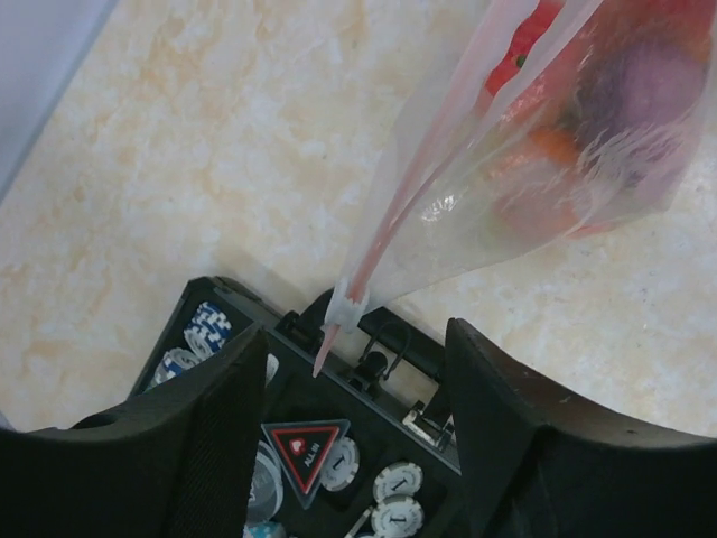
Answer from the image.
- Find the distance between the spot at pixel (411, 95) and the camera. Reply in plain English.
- 40.6 cm.
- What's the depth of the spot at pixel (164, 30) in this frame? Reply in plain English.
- Depth: 49.1 cm.
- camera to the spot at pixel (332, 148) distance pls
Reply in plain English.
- 42.8 cm or so.
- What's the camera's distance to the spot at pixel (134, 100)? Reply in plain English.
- 50.0 cm, roughly.
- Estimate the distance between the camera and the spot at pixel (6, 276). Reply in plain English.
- Looks like 55.4 cm.
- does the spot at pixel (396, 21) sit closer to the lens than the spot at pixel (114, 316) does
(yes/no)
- Yes
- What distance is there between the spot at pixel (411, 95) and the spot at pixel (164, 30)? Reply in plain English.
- Just about 27.6 cm.
